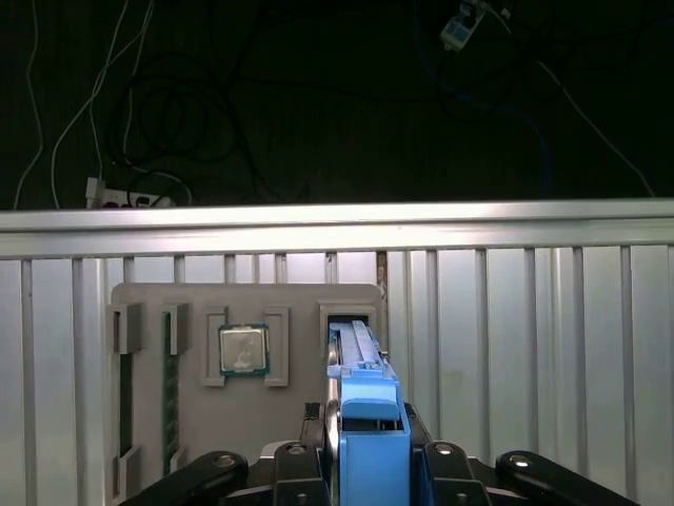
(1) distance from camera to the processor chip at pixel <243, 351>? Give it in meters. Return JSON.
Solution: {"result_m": 0.307}
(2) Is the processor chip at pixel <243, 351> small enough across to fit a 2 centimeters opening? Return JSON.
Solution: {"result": false}
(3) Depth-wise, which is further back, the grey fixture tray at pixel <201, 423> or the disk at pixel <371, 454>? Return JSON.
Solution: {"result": "grey fixture tray"}
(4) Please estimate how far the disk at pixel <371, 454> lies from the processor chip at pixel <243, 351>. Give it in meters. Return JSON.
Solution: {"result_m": 0.200}
